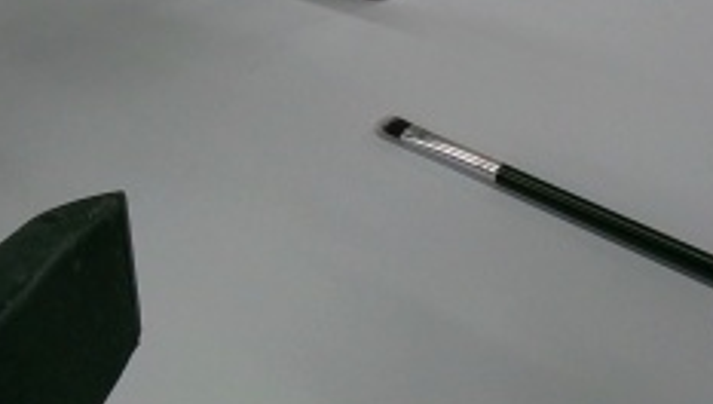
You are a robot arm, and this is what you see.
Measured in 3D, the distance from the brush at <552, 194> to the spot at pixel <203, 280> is 0.122 meters.
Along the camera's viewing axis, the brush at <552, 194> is 0.227 meters out.
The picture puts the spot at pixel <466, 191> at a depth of 0.236 meters.
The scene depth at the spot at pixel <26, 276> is 0.069 meters.
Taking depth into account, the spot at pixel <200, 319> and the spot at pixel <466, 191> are 0.100 meters apart.
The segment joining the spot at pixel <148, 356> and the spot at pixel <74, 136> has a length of 0.115 meters.
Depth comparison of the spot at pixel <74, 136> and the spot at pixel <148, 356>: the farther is the spot at pixel <74, 136>.
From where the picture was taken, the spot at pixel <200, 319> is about 0.215 meters away.
